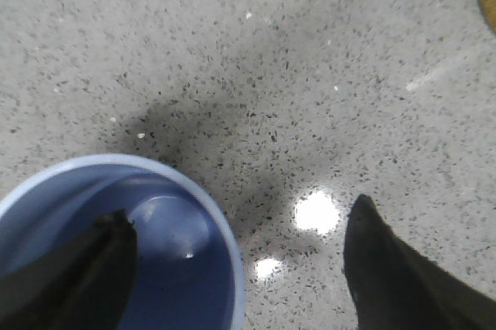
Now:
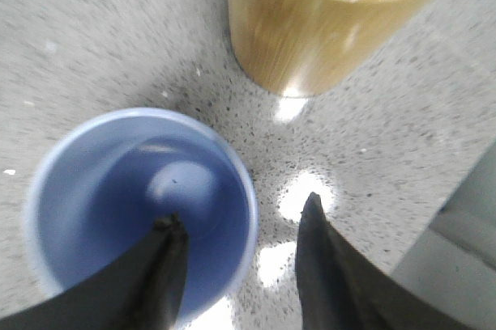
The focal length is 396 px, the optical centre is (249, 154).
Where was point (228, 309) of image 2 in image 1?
hidden
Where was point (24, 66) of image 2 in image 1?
out of view
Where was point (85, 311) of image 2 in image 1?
on the gripper
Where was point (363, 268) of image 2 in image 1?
on the gripper
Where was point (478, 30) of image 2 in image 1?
out of view
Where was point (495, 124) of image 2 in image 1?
out of view
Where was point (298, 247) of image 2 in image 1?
on the gripper
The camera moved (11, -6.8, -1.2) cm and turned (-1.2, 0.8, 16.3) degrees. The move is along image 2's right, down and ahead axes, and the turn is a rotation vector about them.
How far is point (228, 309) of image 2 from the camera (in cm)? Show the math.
In image 1: hidden, so can't triangulate
Depth by eye ≈ 23.4 cm
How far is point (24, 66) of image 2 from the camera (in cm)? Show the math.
In image 1: out of view, so can't triangulate
Depth by eye ≈ 23.8 cm
